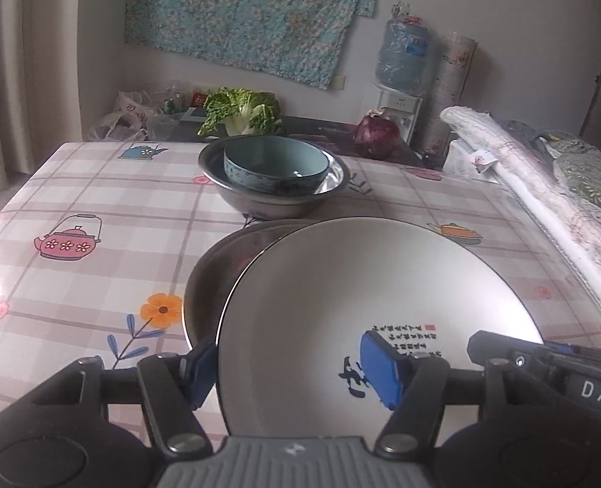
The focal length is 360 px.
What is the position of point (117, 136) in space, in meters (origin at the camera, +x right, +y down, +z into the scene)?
(-0.903, -0.539, 1.562)

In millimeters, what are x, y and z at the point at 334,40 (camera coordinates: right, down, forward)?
(198, -1155, 1804)

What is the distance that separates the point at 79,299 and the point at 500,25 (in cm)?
248.2

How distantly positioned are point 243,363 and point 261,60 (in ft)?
6.65

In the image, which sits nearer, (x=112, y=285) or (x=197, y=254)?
(x=112, y=285)

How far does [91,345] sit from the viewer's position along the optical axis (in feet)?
0.72

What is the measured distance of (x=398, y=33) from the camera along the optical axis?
63.87 inches

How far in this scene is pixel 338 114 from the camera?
209.1 cm

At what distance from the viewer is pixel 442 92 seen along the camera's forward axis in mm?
1864

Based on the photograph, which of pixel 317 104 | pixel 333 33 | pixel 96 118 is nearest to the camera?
pixel 96 118

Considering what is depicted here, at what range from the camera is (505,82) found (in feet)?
6.28

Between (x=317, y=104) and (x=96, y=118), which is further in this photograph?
(x=317, y=104)

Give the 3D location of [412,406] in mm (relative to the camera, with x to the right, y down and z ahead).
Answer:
(25, 36, 72)

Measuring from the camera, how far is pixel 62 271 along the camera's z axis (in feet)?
0.88

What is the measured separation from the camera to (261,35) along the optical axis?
1.76m

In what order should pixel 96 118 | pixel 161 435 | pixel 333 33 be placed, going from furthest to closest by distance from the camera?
pixel 333 33 > pixel 96 118 > pixel 161 435

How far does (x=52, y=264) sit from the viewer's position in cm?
27.2

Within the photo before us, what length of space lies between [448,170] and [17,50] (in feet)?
5.37

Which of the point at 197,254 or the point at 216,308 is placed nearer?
the point at 216,308

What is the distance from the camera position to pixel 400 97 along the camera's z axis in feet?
5.93

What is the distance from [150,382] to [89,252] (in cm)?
26.9

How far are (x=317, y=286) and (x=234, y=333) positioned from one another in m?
0.06

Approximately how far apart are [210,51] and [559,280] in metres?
1.97
